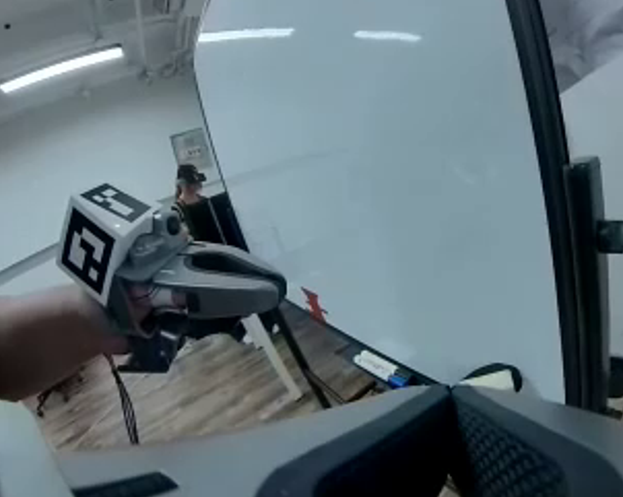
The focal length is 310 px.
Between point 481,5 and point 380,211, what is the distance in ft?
0.842

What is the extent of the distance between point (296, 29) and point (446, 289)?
0.416m

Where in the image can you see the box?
[492, 380]

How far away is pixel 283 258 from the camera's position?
2.923 feet

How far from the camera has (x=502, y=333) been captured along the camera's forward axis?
27.2cm

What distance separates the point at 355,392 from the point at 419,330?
1.430 meters

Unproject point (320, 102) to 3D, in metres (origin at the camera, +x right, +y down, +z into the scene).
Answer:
(0.003, -0.199, 0.416)

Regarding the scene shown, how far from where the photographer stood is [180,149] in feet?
14.547

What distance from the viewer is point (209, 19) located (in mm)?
808

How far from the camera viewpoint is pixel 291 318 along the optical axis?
2.857m

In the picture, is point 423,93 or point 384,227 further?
point 384,227

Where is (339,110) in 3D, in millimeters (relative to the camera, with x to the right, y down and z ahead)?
(27, -175, 385)

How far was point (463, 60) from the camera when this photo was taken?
0.202 metres

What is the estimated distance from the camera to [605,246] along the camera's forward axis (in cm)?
14.3

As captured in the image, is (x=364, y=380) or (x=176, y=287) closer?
(x=176, y=287)

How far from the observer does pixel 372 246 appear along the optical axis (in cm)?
43.5

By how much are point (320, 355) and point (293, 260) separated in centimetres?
154.5
